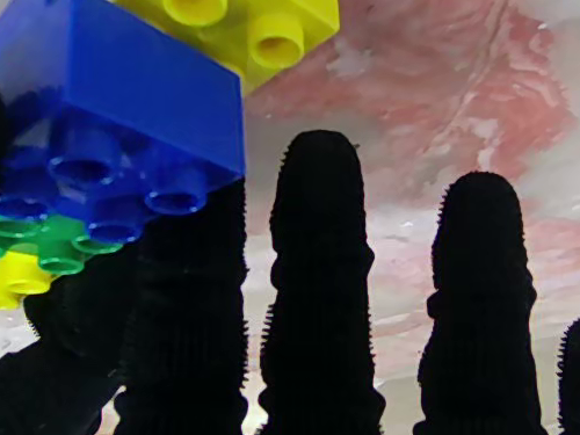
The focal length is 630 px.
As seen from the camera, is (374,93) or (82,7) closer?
(82,7)

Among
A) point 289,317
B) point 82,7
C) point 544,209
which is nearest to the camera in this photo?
point 82,7

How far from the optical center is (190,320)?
12.1 centimetres

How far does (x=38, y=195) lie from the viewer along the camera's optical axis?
0.100 m

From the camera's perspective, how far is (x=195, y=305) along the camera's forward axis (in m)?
0.122

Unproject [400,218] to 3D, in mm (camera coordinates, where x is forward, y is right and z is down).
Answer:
(238, 42, 0)

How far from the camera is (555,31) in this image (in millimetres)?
147

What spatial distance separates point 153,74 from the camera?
0.322 ft

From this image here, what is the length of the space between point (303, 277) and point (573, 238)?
181 millimetres

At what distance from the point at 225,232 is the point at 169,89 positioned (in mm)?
36

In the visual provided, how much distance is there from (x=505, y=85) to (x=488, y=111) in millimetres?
12

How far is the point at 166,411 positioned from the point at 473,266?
0.231 feet

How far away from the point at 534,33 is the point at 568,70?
0.068 feet

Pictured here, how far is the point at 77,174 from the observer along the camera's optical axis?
3.76 inches

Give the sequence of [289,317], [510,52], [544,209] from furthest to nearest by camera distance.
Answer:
[544,209] > [510,52] > [289,317]

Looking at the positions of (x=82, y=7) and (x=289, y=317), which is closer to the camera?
(x=82, y=7)

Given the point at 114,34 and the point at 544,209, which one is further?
the point at 544,209

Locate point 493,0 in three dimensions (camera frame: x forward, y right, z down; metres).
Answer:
(0.136, 0.044, -0.047)

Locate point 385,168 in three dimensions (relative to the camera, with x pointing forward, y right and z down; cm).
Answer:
(20.3, 3.1, -1.6)

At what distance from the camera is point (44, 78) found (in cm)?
9.3

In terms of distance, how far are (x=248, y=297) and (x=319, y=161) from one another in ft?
0.540

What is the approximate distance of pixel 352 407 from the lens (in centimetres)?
12.0

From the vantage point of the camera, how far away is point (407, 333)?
1.287 ft
